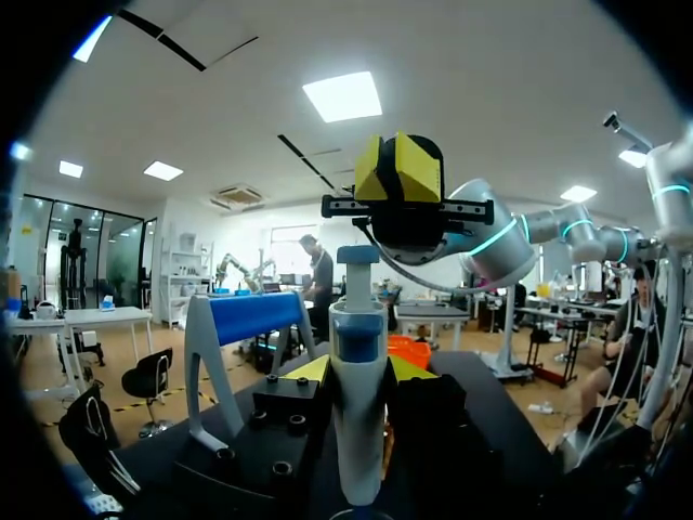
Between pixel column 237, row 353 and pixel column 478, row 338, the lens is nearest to pixel column 237, row 353.
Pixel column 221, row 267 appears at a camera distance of 2.6 metres.
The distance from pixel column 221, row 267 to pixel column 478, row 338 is 4.3 metres.
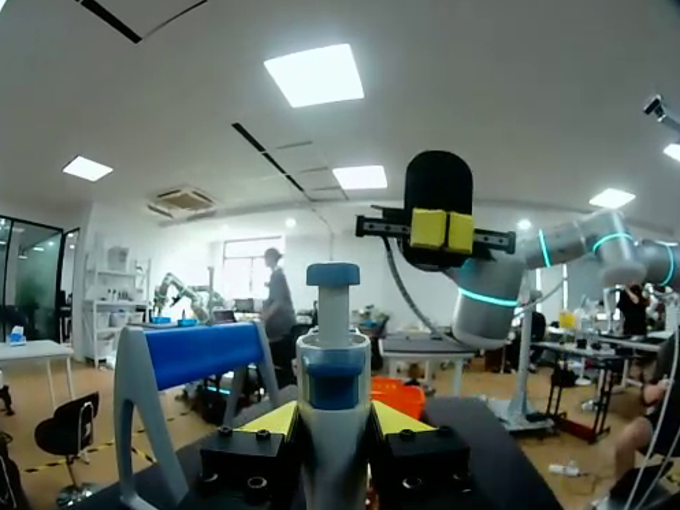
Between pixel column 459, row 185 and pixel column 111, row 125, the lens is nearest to pixel column 459, row 185.
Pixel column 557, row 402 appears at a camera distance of 1.9 metres.
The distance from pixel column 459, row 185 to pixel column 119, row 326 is 5.0 metres.
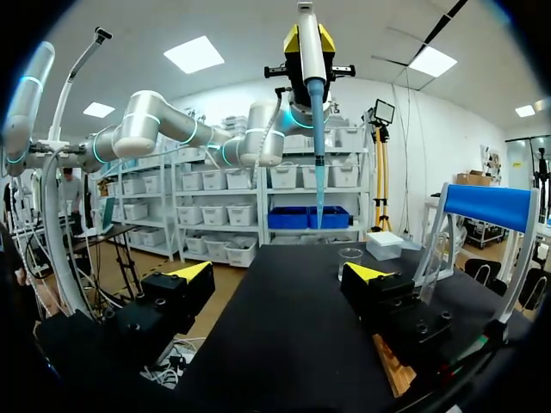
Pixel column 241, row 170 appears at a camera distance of 1.9 metres.
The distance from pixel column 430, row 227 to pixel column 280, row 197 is 2.5 metres.
